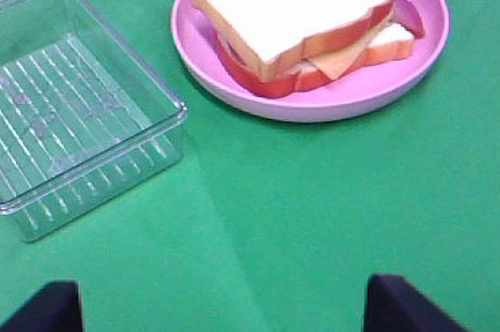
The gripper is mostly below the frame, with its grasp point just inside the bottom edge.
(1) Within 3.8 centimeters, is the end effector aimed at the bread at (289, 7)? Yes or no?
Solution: no
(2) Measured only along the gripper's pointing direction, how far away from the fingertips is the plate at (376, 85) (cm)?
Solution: 38.0
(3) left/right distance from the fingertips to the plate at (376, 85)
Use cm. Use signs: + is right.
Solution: 12.3
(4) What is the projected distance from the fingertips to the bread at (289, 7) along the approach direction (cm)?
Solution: 39.1
